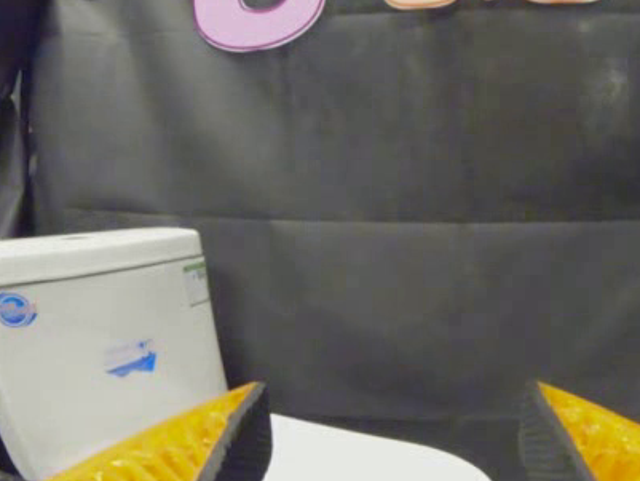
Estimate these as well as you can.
Compute the depth of the surface at column 478, row 377 in camera coordinates. Tell me briefly.
Depth: 75.0 centimeters.
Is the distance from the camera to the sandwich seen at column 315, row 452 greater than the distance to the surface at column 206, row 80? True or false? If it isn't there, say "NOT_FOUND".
NOT_FOUND
Which is nearest the camera out of the surface at column 107, row 344 and the surface at column 391, row 342? Tell me briefly.
The closer one is the surface at column 107, row 344.
Locate the tank and estimate the distance from the camera (centimeters). If it isn't there, say "NOT_FOUND".
column 85, row 339, 54.5 centimeters
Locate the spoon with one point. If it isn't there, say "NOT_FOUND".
NOT_FOUND
